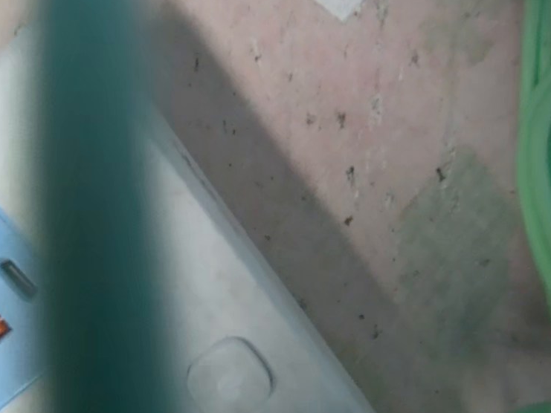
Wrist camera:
If I drew a straight line from the spot at pixel 268,60 to the spot at pixel 305,294, how long would it be? Measure in centimeters. A rough figure will do. Format: JSON

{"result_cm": 5}

Which one is closer to the lens, the spot at pixel 286,405 or the spot at pixel 220,1, in this image? Format: JSON

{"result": "spot at pixel 286,405"}

the spot at pixel 305,294 further than 6 centimetres from cam
Format: JSON

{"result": true}

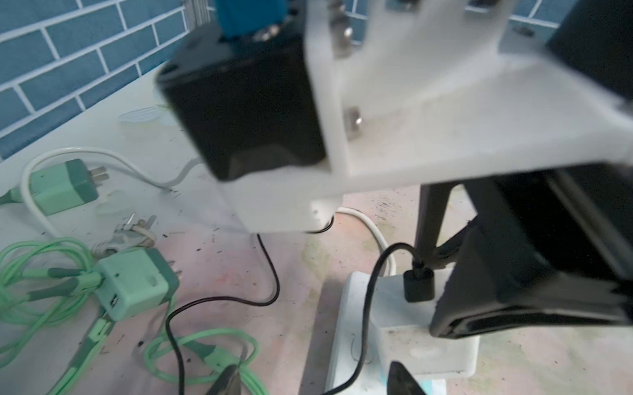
If I drew a straight line from the spot at pixel 41,305 to the spot at pixel 17,270, how long would it be? Measure in centimeters. A rough figure will do. Format: JSON

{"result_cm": 3}

Which one is closer to the lens, the spot at pixel 449,376 or the spot at pixel 17,270, in this image? Format: JSON

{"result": "spot at pixel 449,376"}

the spot at pixel 41,305 further than 8.8 centimetres from cam
Format: JSON

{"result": true}

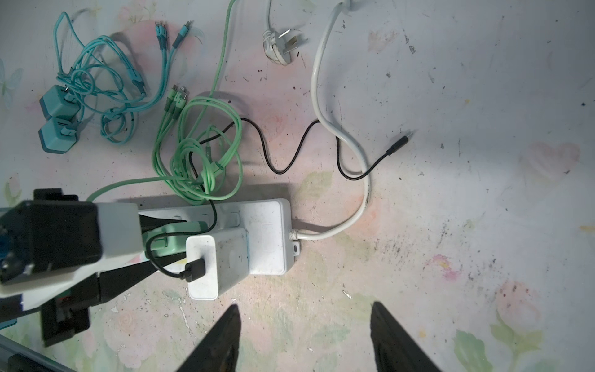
If I drew a straight line from the spot at pixel 110,92 to the spot at pixel 122,53, how long would it be? Measure in centimeters. A rough figure will do. Format: JSON

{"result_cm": 6}

Which one is closer to the lens, the spot at pixel 349,333 or the spot at pixel 122,53, in this image? Format: JSON

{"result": "spot at pixel 349,333"}

the spot at pixel 275,241 further than 50 centimetres from cam
Format: JSON

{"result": false}

